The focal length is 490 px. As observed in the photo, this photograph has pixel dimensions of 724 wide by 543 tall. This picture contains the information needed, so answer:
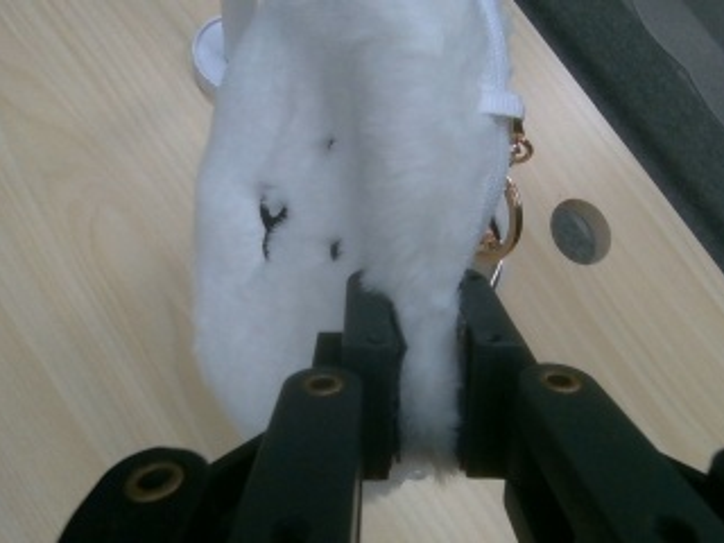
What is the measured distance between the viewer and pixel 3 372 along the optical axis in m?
0.248

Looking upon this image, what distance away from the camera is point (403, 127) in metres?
0.086

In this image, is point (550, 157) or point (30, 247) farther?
point (550, 157)

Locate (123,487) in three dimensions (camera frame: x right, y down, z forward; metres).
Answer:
(-0.027, 0.024, 0.056)

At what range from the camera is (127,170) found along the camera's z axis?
0.288 meters

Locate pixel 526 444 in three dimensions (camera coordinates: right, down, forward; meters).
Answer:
(0.023, 0.024, 0.069)

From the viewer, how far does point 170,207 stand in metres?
0.288

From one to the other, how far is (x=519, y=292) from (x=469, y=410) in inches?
10.31

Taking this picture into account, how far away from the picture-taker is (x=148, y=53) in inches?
12.14

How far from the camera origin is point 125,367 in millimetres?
262

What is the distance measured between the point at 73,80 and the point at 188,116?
0.069m

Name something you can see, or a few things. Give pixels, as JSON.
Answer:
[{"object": "shiny gold metal ring", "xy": [505, 222]}, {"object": "bag", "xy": [342, 213]}]

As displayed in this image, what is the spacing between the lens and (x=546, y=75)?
0.377m

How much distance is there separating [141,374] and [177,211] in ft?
0.309

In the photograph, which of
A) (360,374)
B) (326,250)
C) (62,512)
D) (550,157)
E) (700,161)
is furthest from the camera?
(700,161)

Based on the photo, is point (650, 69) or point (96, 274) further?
point (650, 69)

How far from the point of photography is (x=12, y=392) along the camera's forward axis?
0.811ft

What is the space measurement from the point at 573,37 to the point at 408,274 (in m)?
1.528
